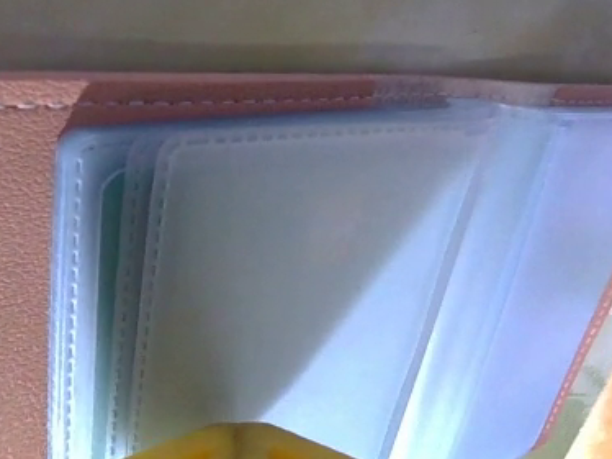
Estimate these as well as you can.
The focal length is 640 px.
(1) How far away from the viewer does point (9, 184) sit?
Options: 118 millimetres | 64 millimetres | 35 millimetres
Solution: 64 millimetres
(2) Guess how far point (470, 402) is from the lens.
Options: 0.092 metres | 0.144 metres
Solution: 0.144 metres
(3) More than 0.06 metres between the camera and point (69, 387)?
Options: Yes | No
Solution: Yes
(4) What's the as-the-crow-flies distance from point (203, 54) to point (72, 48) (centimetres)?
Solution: 1.6 centimetres
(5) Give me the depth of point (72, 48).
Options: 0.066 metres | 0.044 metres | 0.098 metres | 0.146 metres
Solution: 0.066 metres
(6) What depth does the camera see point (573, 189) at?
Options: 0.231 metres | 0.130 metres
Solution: 0.130 metres
